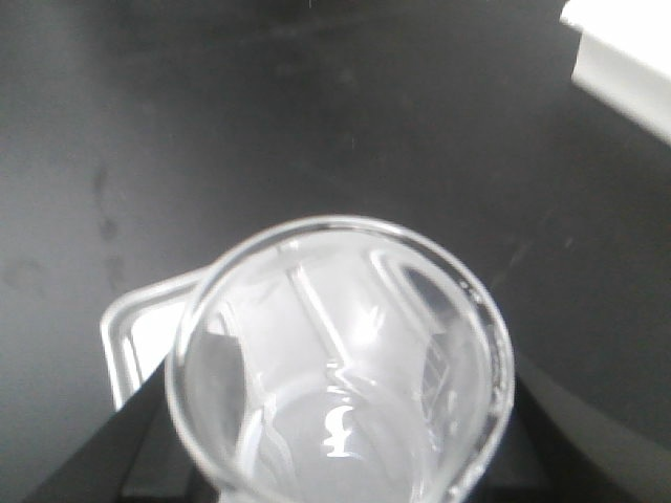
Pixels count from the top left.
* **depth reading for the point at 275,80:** 17in
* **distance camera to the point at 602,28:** 14in
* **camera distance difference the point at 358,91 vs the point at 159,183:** 3in
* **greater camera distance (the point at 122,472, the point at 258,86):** The point at 258,86
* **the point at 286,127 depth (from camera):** 15in
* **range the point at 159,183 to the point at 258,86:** 5in
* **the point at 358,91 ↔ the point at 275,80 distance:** 3in
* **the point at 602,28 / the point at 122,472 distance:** 16in
